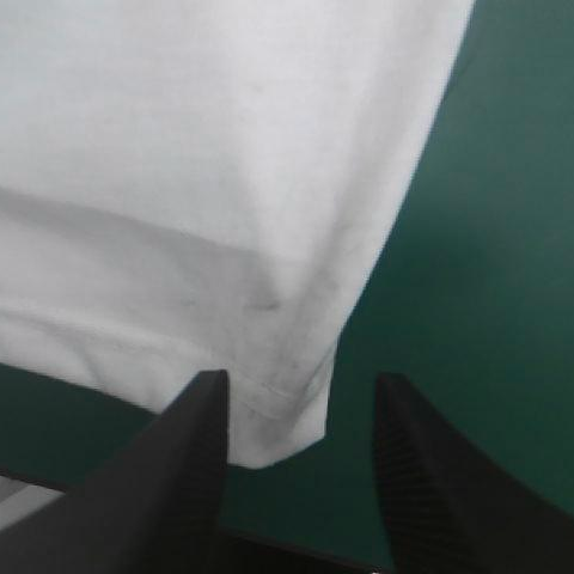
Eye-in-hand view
**Question:** Lateral offset direction of the T-shirt at column 177, row 181 relative to the TCP: left or right?
**Answer:** left

**Question:** Advance the TCP 4 inches along its approach direction: would it remain short of the T-shirt at column 177, row 181? Reply YES or NO.
**Answer:** NO

